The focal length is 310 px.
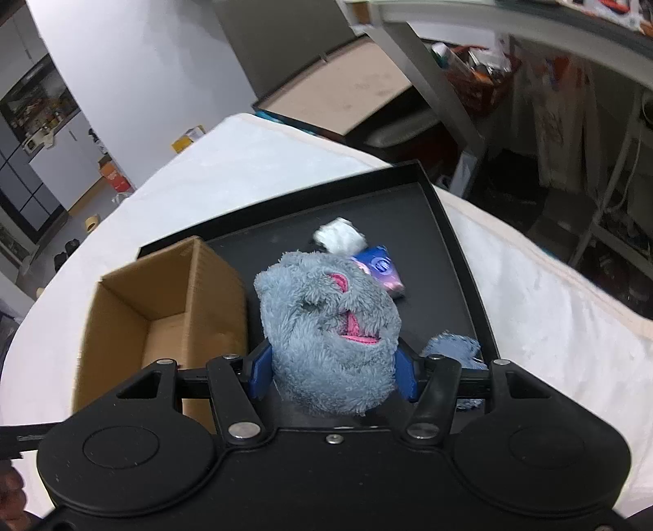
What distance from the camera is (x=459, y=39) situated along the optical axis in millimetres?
500

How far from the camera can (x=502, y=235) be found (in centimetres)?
26.6

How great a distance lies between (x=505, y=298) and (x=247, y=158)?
448mm

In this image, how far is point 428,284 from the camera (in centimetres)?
26.6

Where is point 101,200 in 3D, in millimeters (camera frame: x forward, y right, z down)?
(1779, -1747, -527)

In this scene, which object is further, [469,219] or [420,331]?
[469,219]

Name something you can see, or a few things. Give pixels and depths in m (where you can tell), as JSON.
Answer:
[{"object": "grey plush toy", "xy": [330, 322], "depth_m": 0.131}, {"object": "crumpled white wad", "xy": [338, 237], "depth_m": 0.287}, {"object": "blue printed packet", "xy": [381, 271]}]

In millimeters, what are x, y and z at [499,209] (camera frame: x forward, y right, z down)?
(547, 342, -123)

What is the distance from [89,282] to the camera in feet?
1.475

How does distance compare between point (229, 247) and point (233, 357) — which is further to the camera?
point (229, 247)

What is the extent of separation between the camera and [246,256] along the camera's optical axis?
0.343m

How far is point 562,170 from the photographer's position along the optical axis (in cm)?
41.8

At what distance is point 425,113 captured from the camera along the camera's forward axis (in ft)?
1.600

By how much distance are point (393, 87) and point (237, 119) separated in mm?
351

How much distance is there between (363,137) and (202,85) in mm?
1271

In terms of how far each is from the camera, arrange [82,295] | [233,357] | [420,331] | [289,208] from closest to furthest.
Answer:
[233,357] → [420,331] → [289,208] → [82,295]

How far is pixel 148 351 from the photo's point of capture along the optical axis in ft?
0.955

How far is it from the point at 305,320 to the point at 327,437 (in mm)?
73
